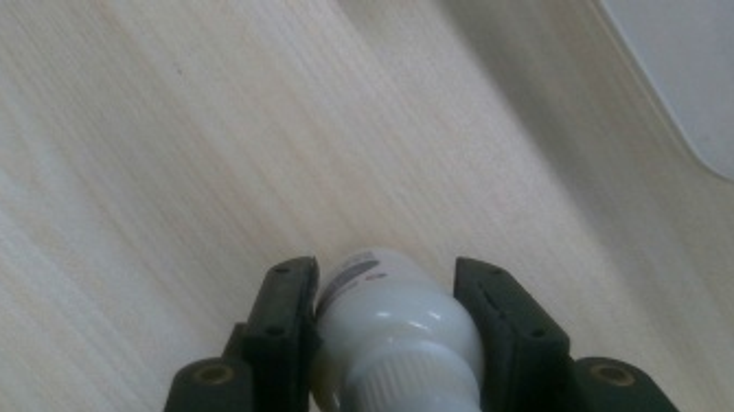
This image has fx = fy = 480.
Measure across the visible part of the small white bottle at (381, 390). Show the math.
True size ≈ 2.9 cm
Endpoints: (314, 396), (480, 382)
Size in the image = √((480 − 314)² + (396 − 382)²) = 167 px
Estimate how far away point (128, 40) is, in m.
0.124
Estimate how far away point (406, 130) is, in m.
0.132
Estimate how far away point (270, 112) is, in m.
0.129
